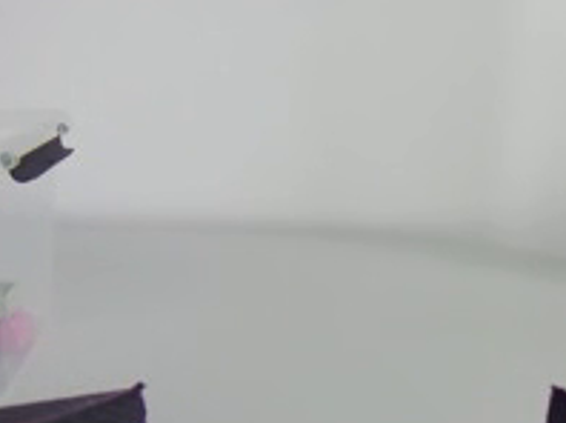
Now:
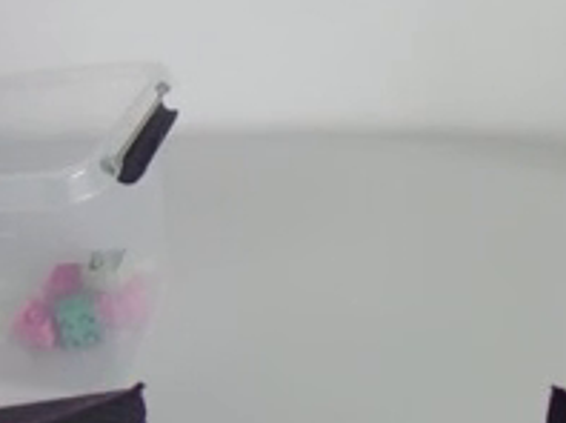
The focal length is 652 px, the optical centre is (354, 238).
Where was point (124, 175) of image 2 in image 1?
[17, 172]
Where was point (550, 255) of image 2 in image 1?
[420, 308]
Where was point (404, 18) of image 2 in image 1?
[287, 112]
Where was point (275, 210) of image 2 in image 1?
[160, 275]
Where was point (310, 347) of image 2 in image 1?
[182, 374]
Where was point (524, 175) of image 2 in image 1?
[399, 252]
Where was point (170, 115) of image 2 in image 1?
[65, 151]
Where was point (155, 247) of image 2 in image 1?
[43, 280]
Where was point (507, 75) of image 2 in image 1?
[384, 166]
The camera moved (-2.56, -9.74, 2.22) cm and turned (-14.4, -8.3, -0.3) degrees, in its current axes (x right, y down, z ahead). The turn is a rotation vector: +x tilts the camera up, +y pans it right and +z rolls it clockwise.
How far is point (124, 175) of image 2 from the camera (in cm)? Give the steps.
Match in image 1: (17, 172)
Lens distortion: too large to triangulate
Depth by eye: about 33.9 cm
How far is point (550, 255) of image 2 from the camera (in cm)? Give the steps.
Match in image 1: (420, 308)
Lens distortion: too large to triangulate
Depth by eye: about 54.5 cm
